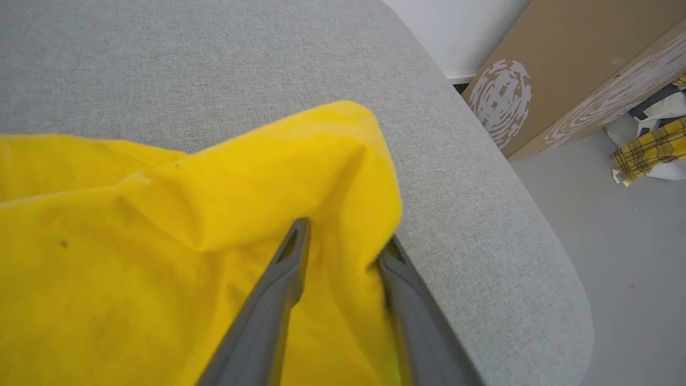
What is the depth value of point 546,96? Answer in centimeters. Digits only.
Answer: 69.5
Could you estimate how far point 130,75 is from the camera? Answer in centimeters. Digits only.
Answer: 18.8
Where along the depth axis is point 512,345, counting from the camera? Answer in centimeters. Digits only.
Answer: 15.2
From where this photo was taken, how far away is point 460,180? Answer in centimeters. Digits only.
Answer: 20.3
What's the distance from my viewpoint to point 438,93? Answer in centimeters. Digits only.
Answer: 25.2
